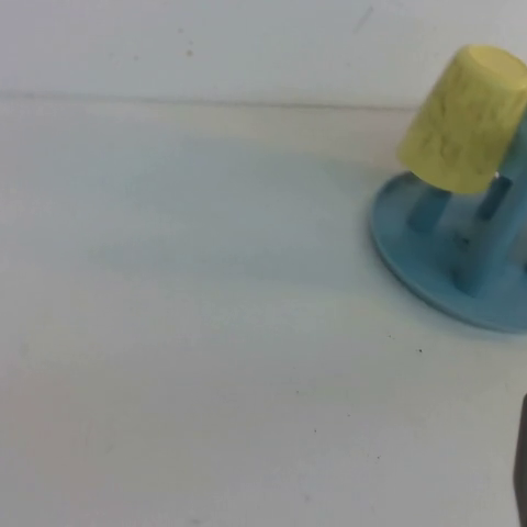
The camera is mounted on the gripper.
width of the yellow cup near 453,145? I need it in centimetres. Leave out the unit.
6.2
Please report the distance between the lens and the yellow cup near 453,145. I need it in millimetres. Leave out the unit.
447
